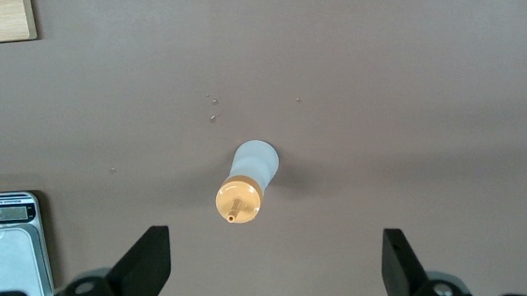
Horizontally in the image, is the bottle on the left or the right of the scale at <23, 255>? Right.
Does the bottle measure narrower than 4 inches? Yes.
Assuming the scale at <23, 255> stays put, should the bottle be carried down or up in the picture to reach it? Down.
